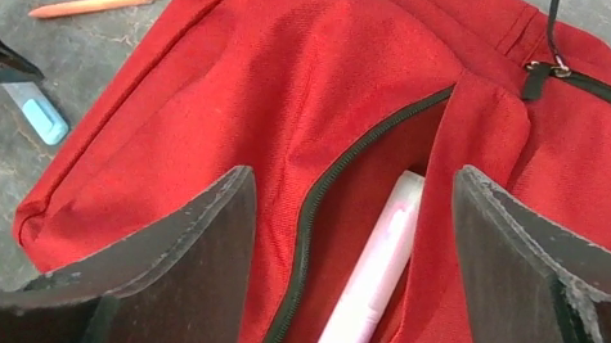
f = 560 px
Query: Relative to the gripper, is the pink marker at (380,266) on the right or the left in this photo?
Result: right
Query: In the image, should the bag at (337,66) move up or down to reach the pink marker at (380,266)?
Result: down
